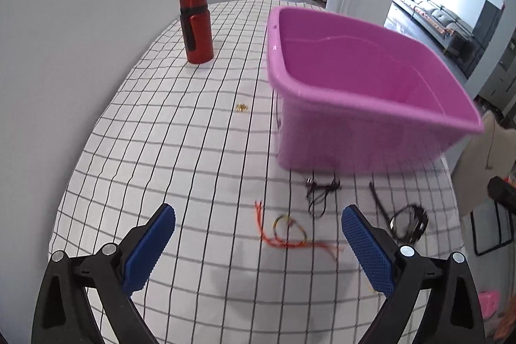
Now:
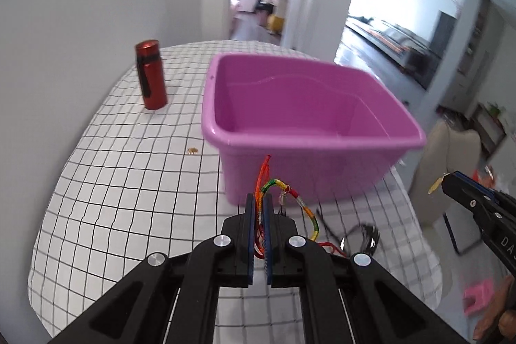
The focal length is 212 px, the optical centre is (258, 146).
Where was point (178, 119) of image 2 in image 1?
[225, 74]
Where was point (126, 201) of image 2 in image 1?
[164, 159]
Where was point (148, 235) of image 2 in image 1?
[188, 197]
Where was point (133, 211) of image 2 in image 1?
[173, 170]
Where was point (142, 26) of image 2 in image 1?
out of view
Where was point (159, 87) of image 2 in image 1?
[205, 40]
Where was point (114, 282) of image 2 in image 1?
hidden
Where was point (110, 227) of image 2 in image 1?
[145, 187]
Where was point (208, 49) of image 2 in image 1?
[255, 7]
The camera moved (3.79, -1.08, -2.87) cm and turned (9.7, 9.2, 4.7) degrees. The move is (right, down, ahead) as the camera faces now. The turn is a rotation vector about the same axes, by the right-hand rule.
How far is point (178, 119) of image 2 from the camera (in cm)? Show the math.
Same point in image 1: (225, 74)
Lens distortion: small
Without the rotation = (225, 74) rotated by (-9.7, -9.2, -4.7) degrees = (187, 114)
Shift in x = 187 - 178 = 9 px, too small to triangulate
Estimated depth: about 50.2 cm
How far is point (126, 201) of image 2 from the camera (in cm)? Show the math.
Same point in image 1: (164, 159)
Lens distortion: too large to triangulate
Estimated depth: about 33.1 cm
